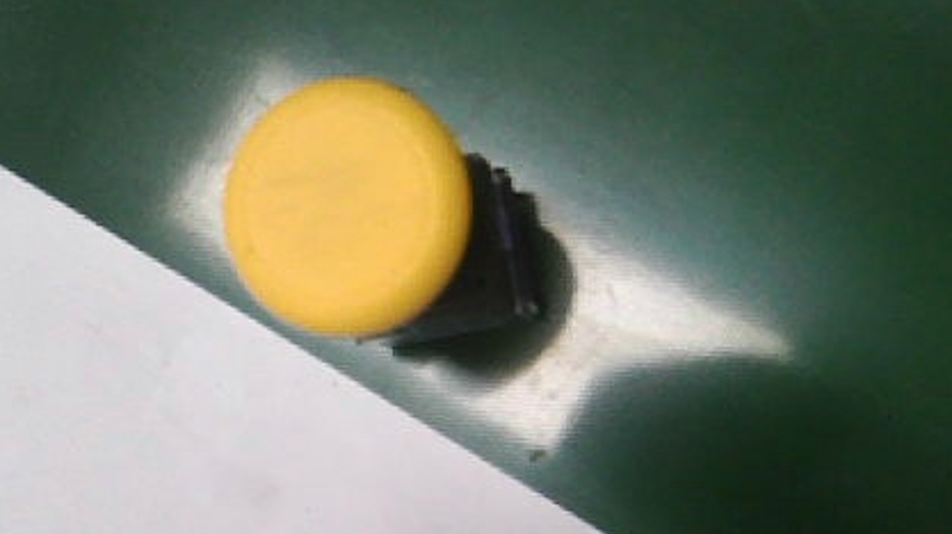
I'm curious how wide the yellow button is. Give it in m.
0.038 m

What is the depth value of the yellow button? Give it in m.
0.164 m

